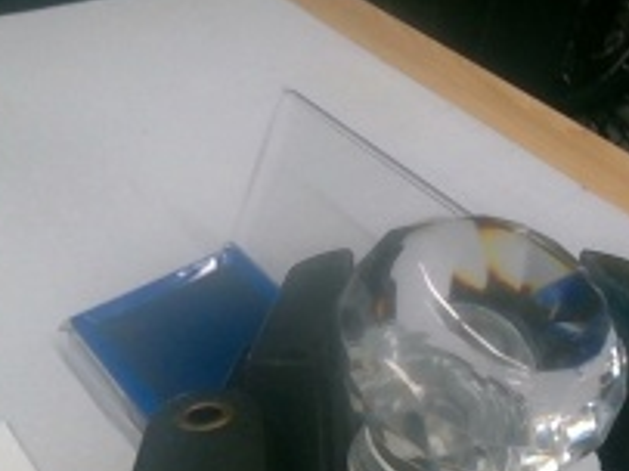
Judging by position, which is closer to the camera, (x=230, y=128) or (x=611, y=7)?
(x=230, y=128)

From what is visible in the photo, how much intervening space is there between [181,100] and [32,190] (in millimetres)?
124

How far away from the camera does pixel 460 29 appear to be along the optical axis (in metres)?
1.574

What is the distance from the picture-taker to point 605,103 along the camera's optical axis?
6.164ft

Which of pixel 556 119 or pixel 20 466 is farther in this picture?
pixel 556 119

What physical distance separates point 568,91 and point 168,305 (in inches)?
67.79

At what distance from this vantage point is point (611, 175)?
0.470 meters

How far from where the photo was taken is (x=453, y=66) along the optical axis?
0.584m

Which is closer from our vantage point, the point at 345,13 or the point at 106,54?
the point at 106,54

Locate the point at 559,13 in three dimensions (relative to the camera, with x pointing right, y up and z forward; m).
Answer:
(0.561, 0.507, 1.513)

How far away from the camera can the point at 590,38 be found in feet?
5.824

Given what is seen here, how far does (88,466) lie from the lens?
0.874 feet

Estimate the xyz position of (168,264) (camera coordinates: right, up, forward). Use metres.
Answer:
(-0.072, -0.016, 0.355)

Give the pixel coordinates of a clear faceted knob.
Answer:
[484, 351]

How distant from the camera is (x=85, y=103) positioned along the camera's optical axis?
468 millimetres

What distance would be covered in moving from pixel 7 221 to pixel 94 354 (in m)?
0.121

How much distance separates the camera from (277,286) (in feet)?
1.075

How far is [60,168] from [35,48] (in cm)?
15.2
